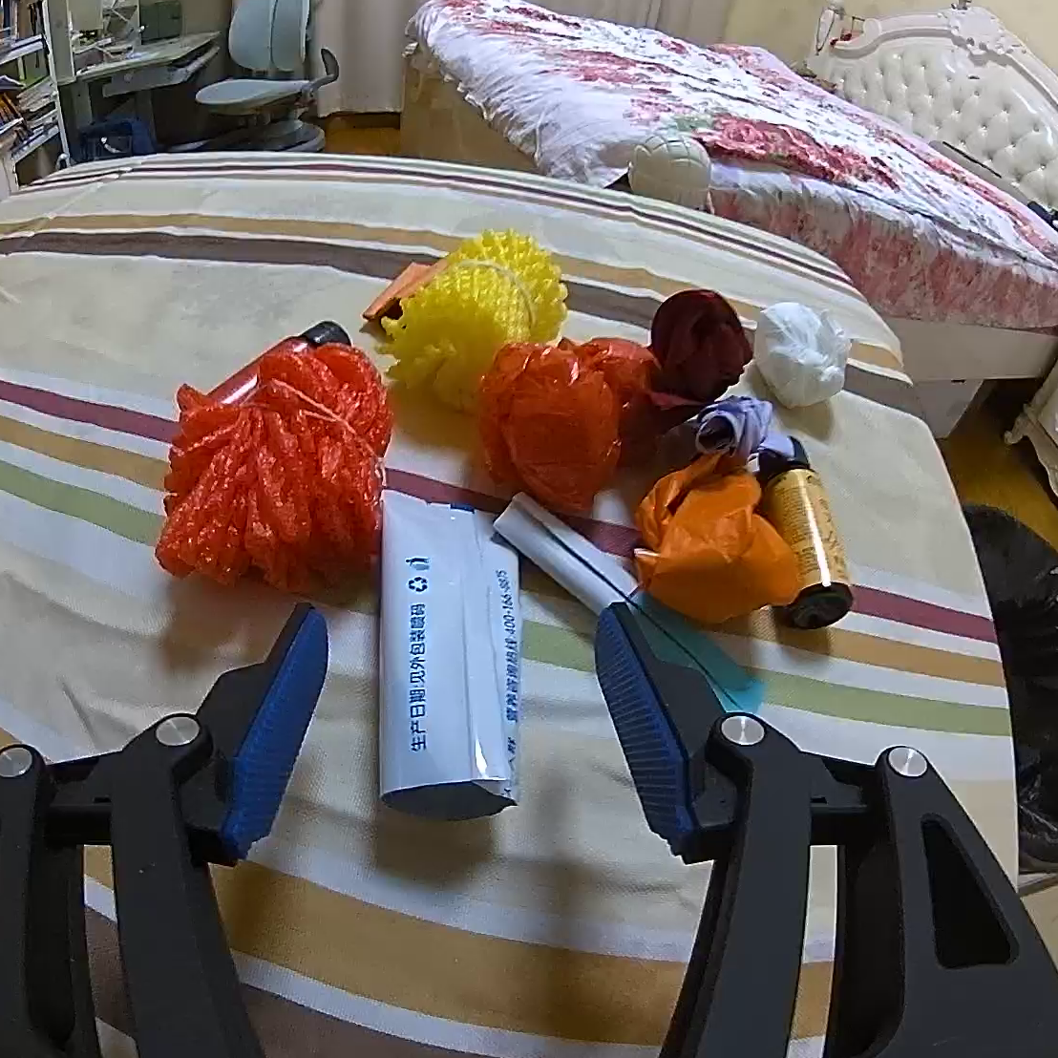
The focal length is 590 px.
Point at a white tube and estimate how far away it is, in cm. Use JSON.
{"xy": [445, 654], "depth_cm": 12.7}
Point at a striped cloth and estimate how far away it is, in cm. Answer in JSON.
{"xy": [15, 390], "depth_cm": 21.6}
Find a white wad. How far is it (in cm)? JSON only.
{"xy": [802, 351], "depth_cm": 22.2}
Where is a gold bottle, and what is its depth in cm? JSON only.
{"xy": [811, 543], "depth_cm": 16.2}
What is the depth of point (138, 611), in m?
0.153
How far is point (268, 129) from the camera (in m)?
2.139
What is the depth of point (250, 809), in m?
0.068
